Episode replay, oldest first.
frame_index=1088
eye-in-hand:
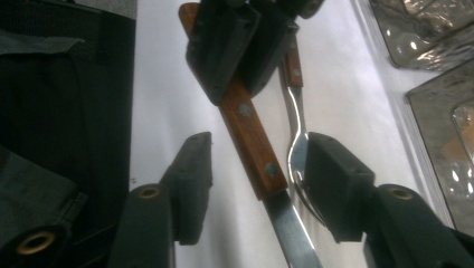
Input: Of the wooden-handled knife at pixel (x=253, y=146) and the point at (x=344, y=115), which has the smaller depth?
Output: the wooden-handled knife at pixel (x=253, y=146)
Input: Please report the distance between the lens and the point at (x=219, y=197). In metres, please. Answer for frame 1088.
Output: around 0.144 m
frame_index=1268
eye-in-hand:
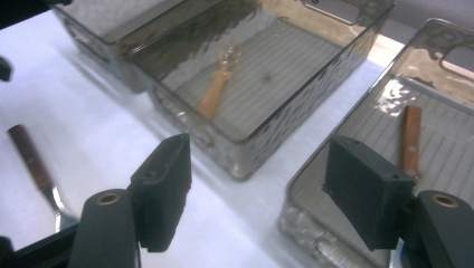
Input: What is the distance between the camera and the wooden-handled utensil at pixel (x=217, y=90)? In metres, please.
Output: around 0.293 m
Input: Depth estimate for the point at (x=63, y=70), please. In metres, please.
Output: around 0.337 m
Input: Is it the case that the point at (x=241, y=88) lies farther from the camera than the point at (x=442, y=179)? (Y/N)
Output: Y
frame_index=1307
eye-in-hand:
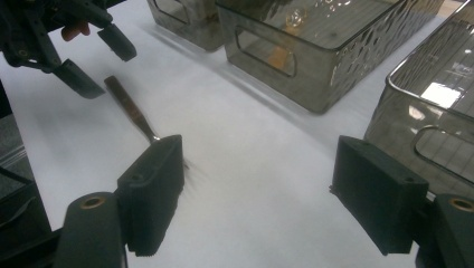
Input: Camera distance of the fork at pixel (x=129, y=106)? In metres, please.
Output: around 0.282 m
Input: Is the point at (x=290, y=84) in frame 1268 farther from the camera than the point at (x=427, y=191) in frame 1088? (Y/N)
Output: Y
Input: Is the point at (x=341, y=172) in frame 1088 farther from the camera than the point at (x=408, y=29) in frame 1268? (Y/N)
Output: N
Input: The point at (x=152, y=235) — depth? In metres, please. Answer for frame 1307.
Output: around 0.069 m
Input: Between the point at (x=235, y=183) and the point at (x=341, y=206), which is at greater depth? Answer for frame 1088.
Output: the point at (x=235, y=183)
